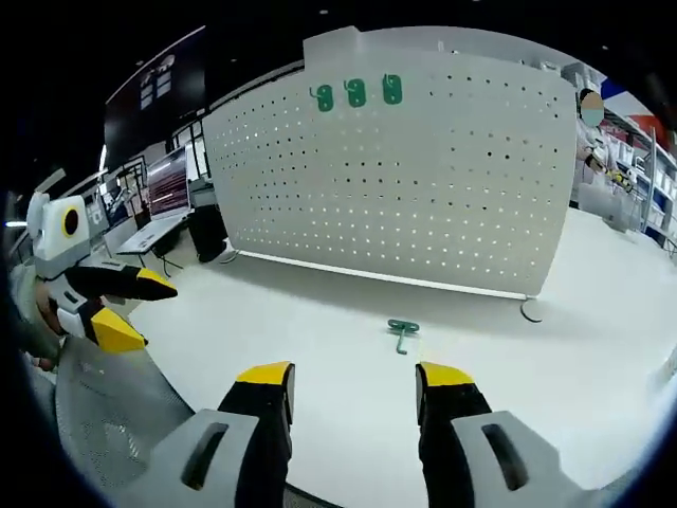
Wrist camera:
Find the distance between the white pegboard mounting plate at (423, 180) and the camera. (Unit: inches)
Approximately 11.2 inches

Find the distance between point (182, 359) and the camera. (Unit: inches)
Approximately 10.2 inches

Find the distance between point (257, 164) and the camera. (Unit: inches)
Approximately 14.8 inches

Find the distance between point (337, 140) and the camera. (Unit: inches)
Approximately 11.8 inches

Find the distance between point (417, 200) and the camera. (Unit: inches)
Approximately 12.0 inches

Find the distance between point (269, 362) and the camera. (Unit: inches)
Approximately 10.4 inches

